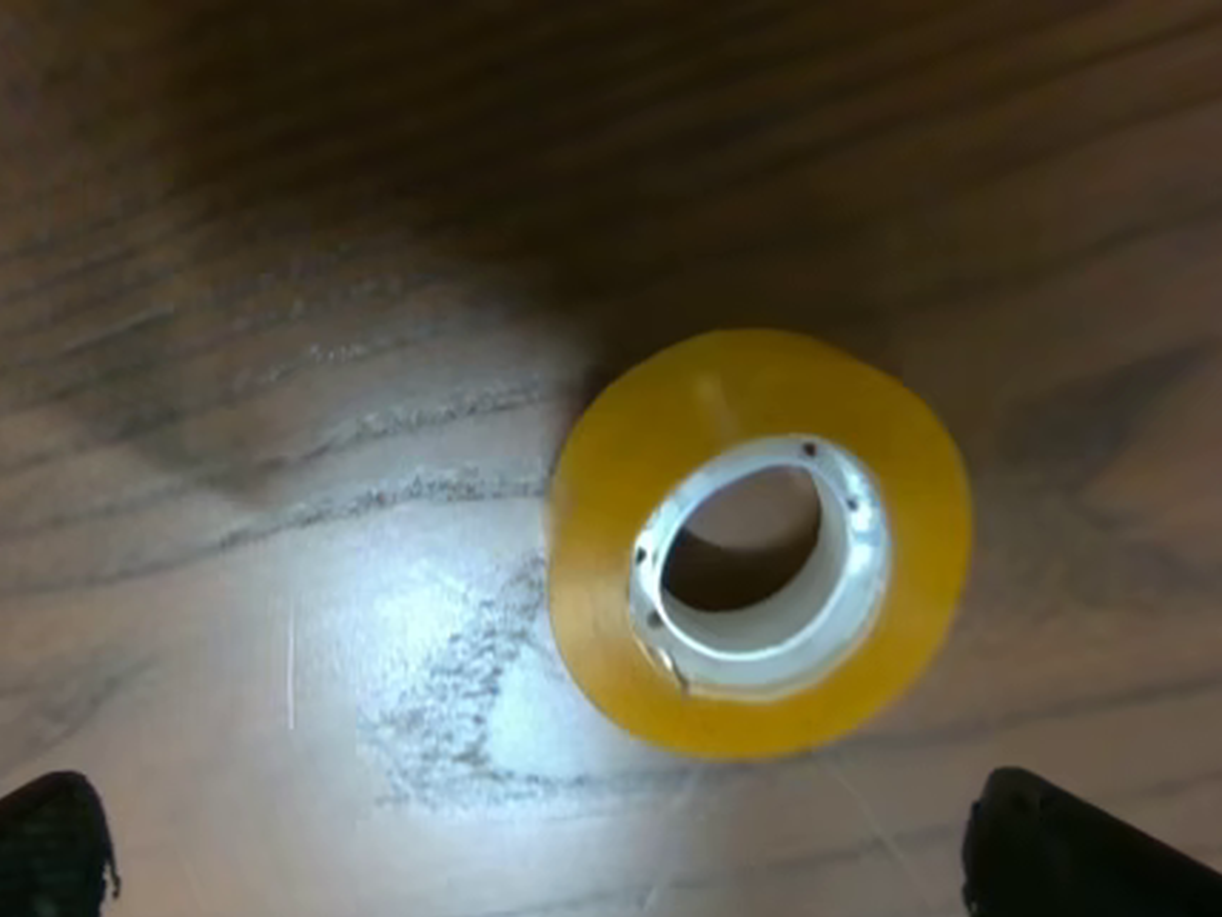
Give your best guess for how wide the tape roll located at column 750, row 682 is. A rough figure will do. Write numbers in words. Two inches.
